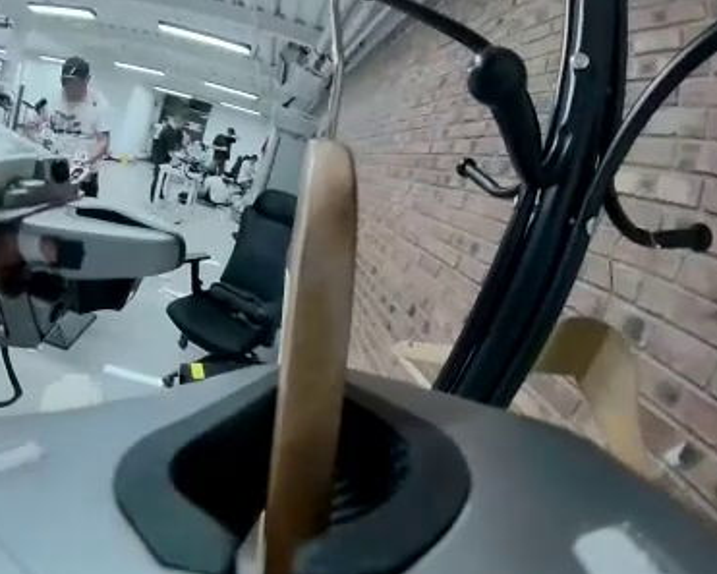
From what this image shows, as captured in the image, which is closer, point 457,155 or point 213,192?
point 457,155

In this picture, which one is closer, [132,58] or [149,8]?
[149,8]

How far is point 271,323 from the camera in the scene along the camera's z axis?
1458mm

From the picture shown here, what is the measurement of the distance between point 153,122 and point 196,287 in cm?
348.2

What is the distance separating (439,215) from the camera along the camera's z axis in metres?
0.970

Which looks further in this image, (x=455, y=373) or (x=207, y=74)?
(x=207, y=74)

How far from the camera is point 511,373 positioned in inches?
7.78

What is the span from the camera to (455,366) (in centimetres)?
22.5

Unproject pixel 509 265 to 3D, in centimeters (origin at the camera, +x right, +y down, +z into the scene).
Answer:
(10.5, -1.2, 19.8)

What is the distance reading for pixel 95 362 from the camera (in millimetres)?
1466

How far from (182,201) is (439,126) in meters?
4.167

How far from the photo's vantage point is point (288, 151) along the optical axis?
5.864 feet

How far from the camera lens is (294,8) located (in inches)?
78.77

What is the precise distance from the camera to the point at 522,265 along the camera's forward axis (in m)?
0.189

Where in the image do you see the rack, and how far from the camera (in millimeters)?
(549,221), 173 millimeters

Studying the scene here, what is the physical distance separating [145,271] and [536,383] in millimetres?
689

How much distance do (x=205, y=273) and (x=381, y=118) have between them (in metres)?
2.345

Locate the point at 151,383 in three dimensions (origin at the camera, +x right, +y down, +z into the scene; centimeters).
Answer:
(-125.9, 67.0, 155.8)
